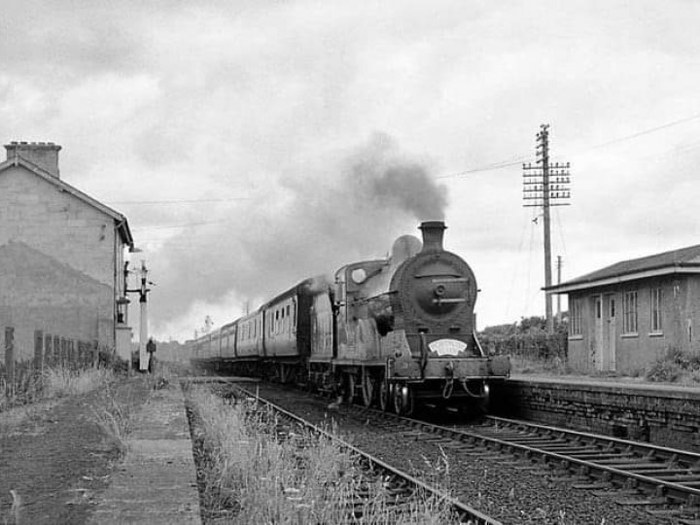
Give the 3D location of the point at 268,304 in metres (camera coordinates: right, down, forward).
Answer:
(-3.03, 1.58, 33.88)

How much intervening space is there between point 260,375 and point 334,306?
21.2m

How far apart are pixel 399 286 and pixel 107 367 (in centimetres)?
1797

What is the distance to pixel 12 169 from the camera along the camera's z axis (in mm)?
34594

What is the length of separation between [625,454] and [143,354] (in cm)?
3249

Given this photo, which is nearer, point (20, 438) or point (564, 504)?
point (564, 504)

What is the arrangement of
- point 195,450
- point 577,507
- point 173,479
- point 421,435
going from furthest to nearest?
point 421,435 → point 195,450 → point 577,507 → point 173,479

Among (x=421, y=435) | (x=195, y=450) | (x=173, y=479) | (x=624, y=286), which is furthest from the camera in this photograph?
(x=624, y=286)

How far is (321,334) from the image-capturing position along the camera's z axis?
23.6m

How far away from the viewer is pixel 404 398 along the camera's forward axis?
55.0 ft

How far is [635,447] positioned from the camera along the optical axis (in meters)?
11.8

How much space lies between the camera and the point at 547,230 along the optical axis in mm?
41688

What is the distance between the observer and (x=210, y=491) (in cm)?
812

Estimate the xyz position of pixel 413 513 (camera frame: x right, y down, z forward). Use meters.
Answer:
(0.47, 1.85, 6.68)

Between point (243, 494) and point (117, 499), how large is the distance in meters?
1.36

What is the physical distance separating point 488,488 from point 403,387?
737 centimetres

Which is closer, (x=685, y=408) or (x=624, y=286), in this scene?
(x=685, y=408)

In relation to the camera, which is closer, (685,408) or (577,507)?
(577,507)

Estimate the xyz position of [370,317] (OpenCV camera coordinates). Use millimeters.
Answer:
(419, 1102, 18203)

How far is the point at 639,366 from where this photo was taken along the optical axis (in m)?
25.0

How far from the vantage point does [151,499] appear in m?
6.38

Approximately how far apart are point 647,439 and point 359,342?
662cm

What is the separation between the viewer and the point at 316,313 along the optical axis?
24766 millimetres
